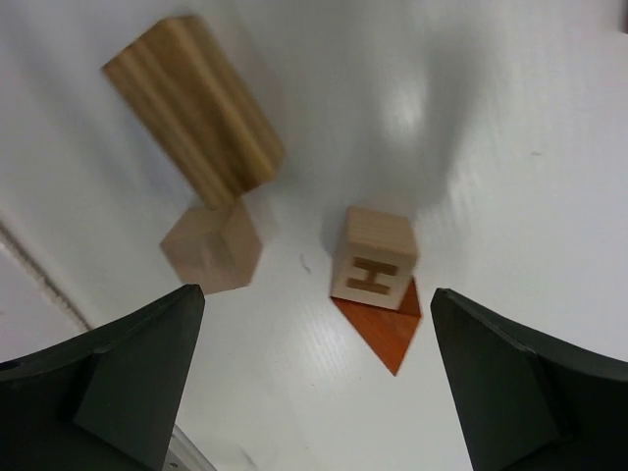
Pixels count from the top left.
Discarding the one that sits higher in the picture, which of the tan cube seen at (212, 247) or the reddish-brown wooden block seen at (387, 329) is kept?
The reddish-brown wooden block
Trading the positions of the H-marked cube seen at (376, 259) and the tan cube seen at (212, 247), which of them, the H-marked cube seen at (376, 259) or the tan cube seen at (212, 247), moves to the left?
The H-marked cube
With the gripper at the image centre, which of its sides is more likely to bump the tan cube seen at (212, 247), right or left?
Left
